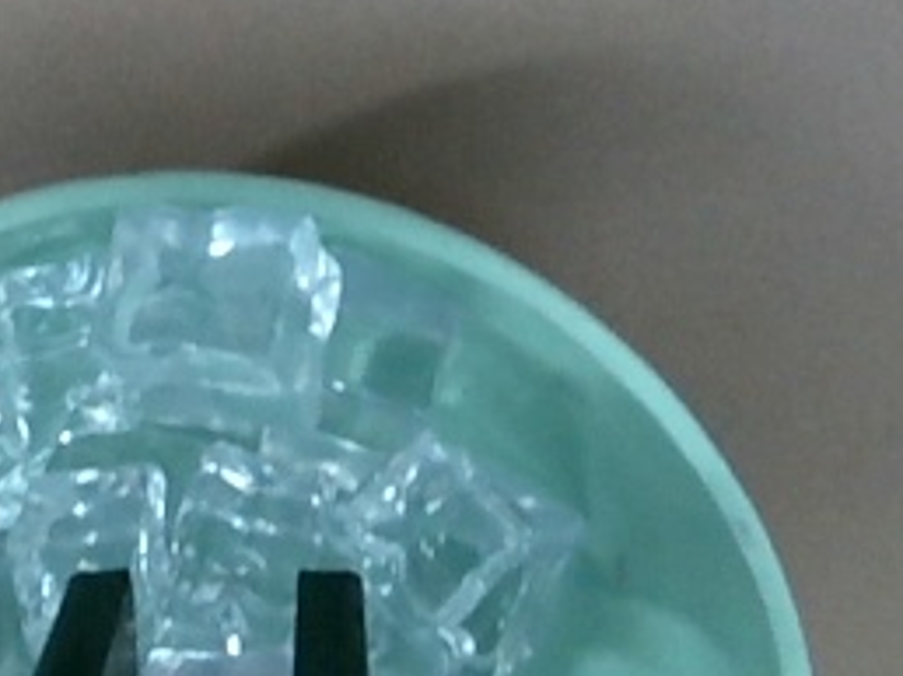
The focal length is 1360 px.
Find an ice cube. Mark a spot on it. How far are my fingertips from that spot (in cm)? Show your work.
Where the fingertips would meet: pixel (212, 649), depth ≈ 16.4 cm
Ice cube: pixel (218, 292), depth ≈ 16.5 cm
Ahead = object depth - fingertip depth = 16.5 - 16.4 = 0.1 cm
Right of the fingertips ≈ 0.1 cm
Down from the fingertips ≈ -4.3 cm
Distance = sqrt(ahead^2 + right^2 + down^2) = sqrt(0.1^2 + 0.1^2 + (-4.3)^2) = 4.3 cm
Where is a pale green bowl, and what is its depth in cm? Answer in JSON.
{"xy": [670, 656], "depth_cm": 16.8}
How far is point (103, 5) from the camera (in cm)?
19.4
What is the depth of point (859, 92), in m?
0.18
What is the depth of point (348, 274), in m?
0.16
